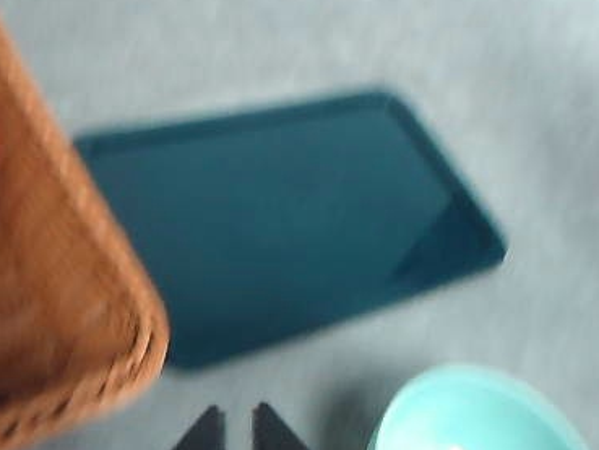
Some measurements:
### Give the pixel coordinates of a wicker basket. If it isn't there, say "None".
(75, 267)

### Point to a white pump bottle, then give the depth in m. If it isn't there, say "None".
None

